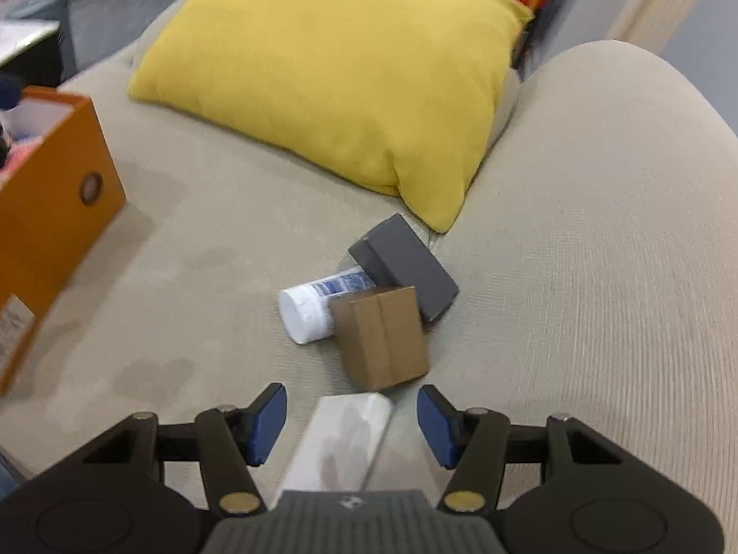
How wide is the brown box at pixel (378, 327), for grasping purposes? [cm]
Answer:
Around 5.6 centimetres across.
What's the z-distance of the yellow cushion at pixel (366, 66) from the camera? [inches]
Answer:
The depth is 12.6 inches.
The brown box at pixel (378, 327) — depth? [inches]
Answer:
Maybe 8.9 inches.
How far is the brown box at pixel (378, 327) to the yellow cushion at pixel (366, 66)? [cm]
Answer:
I'd say 26.0 centimetres.
